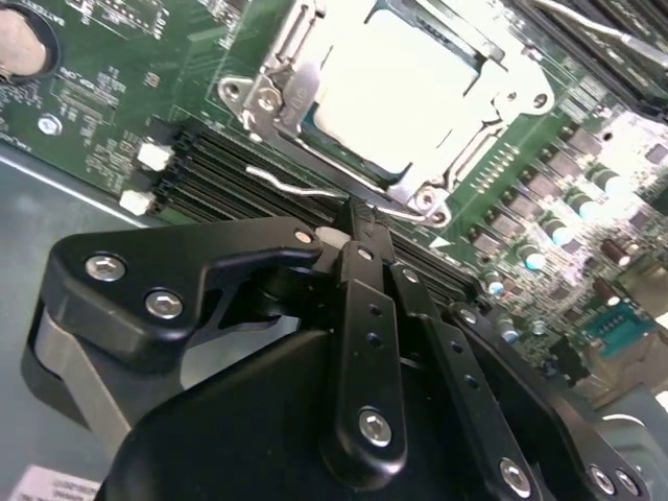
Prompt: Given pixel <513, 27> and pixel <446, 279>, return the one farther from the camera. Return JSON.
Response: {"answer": "pixel <446, 279>"}

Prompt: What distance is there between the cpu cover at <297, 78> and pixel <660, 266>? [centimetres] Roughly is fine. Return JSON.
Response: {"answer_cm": 17}

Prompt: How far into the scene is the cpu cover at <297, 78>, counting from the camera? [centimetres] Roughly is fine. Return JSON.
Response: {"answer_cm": 14}

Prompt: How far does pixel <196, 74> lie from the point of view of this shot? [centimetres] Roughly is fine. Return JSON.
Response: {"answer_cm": 14}

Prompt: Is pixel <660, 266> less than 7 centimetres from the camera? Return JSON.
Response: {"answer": false}

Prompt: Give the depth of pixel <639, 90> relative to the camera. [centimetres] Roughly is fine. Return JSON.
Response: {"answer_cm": 14}

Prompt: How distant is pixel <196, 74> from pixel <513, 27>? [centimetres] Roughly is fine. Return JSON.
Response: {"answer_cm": 11}

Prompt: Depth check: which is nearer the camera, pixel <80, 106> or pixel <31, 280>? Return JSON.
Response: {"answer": "pixel <31, 280>"}

